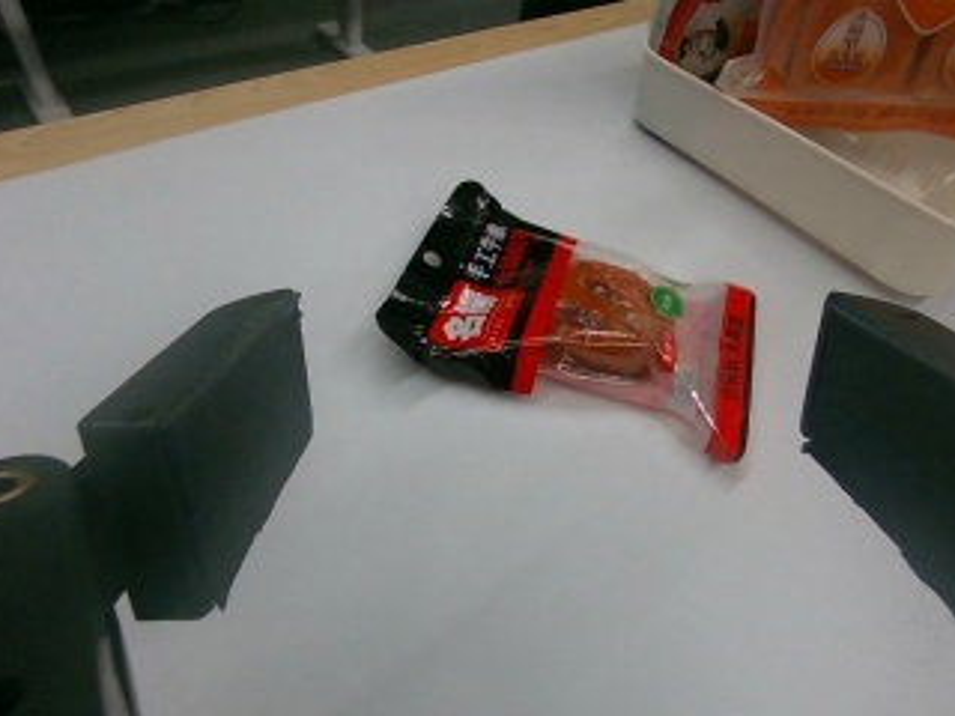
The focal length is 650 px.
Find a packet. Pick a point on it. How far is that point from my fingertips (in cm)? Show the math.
Where the fingertips would meet: pixel (544, 330), depth ~ 10.8 cm
Packet: pixel (517, 305), depth ~ 27.1 cm
Ahead = object depth - fingertip depth = 27.1 - 10.8 = 16.3 cm
Right of the fingertips ~ -0.4 cm
Down from the fingertips ~ -1.8 cm
Total distance = sqrt(ahead**2 + right**2 + down**2) = sqrt(16.3**2 + (-0.4)**2 + (-1.8)**2) = 16.4 cm
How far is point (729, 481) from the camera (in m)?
0.249
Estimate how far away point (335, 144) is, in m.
0.361
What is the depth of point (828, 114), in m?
0.352
